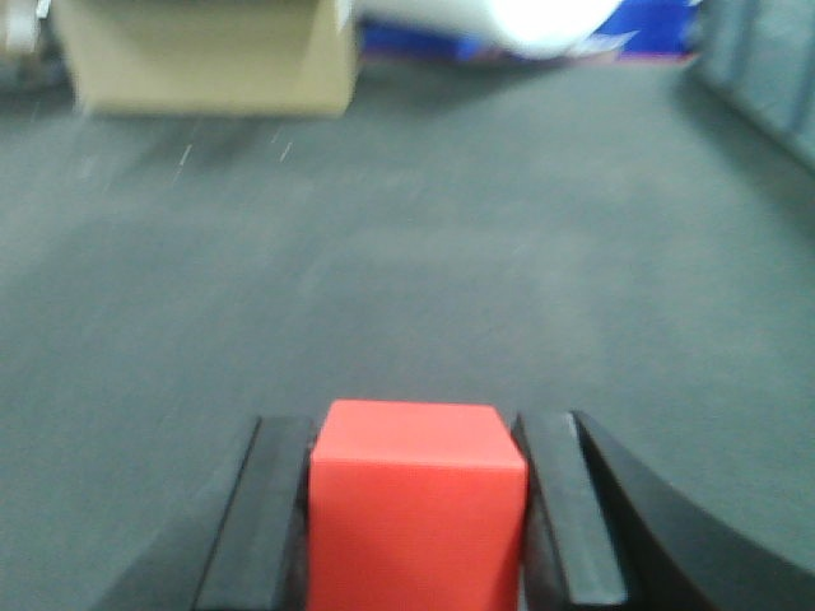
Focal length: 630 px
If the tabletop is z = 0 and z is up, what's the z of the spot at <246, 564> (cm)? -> 29.8 centimeters
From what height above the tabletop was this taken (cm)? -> 36.9 centimeters
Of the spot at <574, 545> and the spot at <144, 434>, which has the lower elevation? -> the spot at <144, 434>
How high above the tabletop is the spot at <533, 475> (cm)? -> 28.8 centimeters
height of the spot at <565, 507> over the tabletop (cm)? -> 29.0 centimeters
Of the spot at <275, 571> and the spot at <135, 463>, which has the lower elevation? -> the spot at <135, 463>
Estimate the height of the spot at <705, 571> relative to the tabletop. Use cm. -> 30.2 centimeters
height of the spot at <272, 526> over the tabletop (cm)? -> 29.6 centimeters
